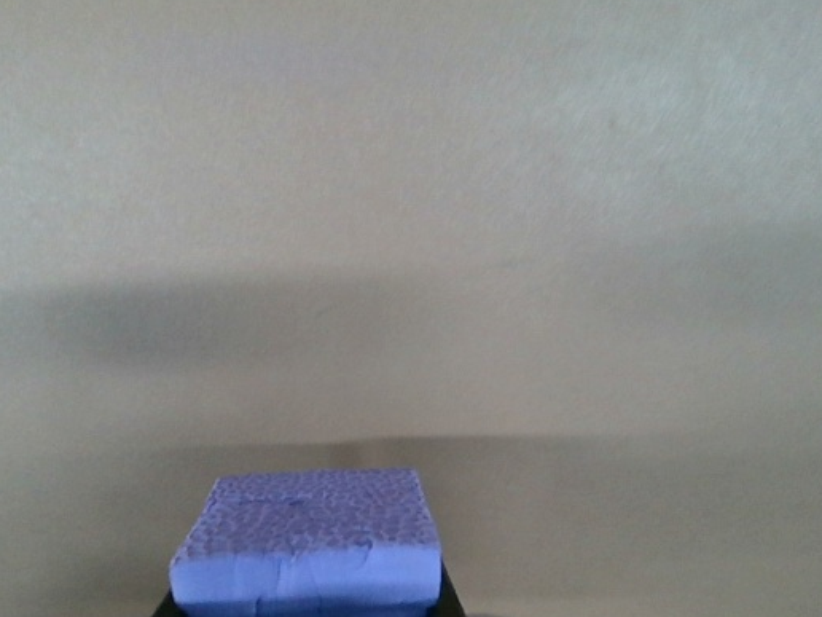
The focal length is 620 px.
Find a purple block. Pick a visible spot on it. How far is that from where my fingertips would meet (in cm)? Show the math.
Where the fingertips would meet: at (316, 579), depth: about 16.4 cm
Purple block: at (306, 574), depth: about 12.2 cm
Ahead = object depth - fingertip depth = 12.2 - 16.4 = -4.2 cm
Right of the fingertips: about 0.1 cm
Down from the fingertips: about -1.6 cm
Total distance = sqrt(ahead^2 + right^2 + down^2) = sqrt((-4.2)^2 + 0.1^2 + (-1.6)^2) = 4.5 cm
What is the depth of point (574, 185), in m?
0.20
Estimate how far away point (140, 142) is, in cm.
21.6
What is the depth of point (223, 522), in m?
0.14
